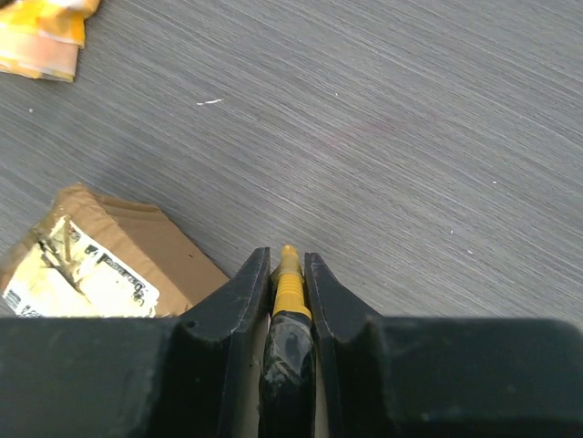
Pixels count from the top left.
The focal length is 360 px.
Query: Depth-wise, which is further back, the spot at (303, 193) or the spot at (340, 288)?
[A] the spot at (303, 193)
[B] the spot at (340, 288)
Result: A
Query: Any idea how far the spot at (534, 213) is from the spot at (222, 88)?
[A] 13.1cm
[B] 62.5cm
[C] 28.6cm
Result: C
Query: distance camera the spot at (222, 88)
[A] 59.8cm
[B] 8.7cm
[C] 31.5cm
[D] 16.5cm
Result: C
Query: How far away from the viewer does the spot at (534, 213) sit?
[A] 4.4cm
[B] 29.5cm
[C] 15.6cm
[D] 8.3cm
Result: B
Query: distance from camera to the spot at (201, 40)?
[A] 94.9cm
[B] 32.2cm
[C] 55.3cm
[D] 162.7cm
Result: B
Query: Could you tell me how far apart the spot at (128, 79) and the spot at (340, 288) really are?
[A] 30.5cm
[B] 14.3cm
[C] 65.1cm
[D] 6.7cm
Result: A
Query: What's the z-distance of the spot at (240, 140) from the camera?
[A] 17.5cm
[B] 9.9cm
[C] 30.7cm
Result: C
